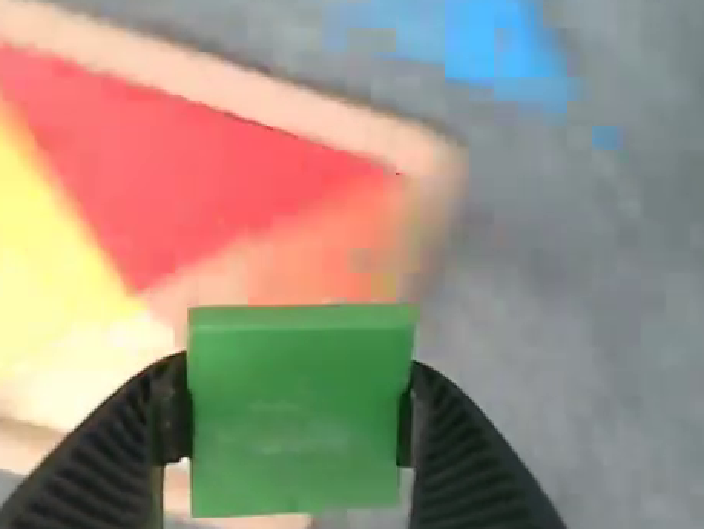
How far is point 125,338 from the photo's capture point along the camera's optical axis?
0.182 metres

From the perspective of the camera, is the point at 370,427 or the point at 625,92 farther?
the point at 625,92

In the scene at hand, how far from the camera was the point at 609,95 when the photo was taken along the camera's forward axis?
17.6 centimetres

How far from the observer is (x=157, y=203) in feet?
0.539

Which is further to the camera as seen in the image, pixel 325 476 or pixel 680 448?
pixel 680 448

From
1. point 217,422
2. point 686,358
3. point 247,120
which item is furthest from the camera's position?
point 686,358

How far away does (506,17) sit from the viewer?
16.5cm

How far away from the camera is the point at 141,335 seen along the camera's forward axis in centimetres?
18.1

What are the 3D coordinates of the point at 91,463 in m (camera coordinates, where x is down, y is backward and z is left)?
(0.029, -0.097, 0.037)

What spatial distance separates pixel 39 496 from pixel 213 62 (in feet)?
0.337

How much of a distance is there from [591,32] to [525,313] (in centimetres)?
7.3

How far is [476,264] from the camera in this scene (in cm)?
18.9

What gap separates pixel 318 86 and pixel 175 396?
0.086 metres

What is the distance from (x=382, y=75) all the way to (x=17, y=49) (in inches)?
3.29

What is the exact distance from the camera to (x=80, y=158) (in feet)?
0.523

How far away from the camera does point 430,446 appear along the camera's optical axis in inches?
4.22

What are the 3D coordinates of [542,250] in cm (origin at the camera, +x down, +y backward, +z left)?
(-0.4, -18.9, -5.0)

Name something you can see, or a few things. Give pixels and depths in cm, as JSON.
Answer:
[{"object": "green square", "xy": [295, 365], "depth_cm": 12.1}]
